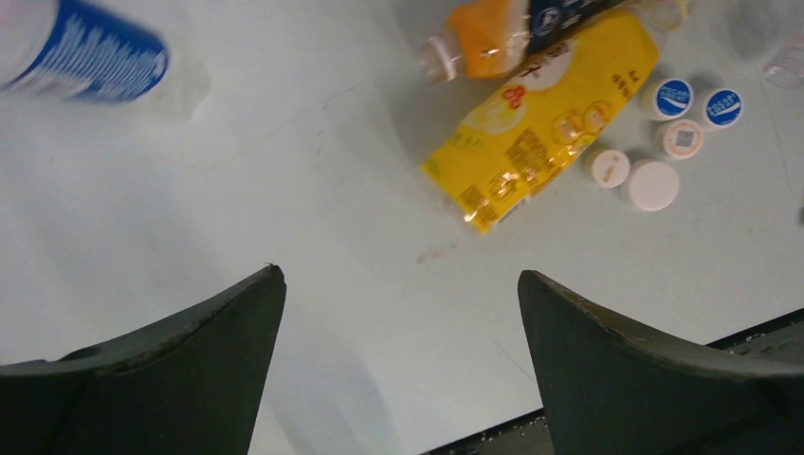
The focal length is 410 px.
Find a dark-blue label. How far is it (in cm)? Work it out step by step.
Pixel: (674, 97)
Edge pixels: (671, 116), (677, 79)
Size in pixels = sqrt((677 - 671)**2 + (116 - 79)**2) = 37 px
Actual size ~ 2.6 cm
Depth = focal length * actual size / size in pixels = 410 * 2.6 / 37 = 28.8 cm
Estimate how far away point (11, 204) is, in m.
0.338
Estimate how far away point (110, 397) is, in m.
0.063
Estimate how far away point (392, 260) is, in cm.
33.4
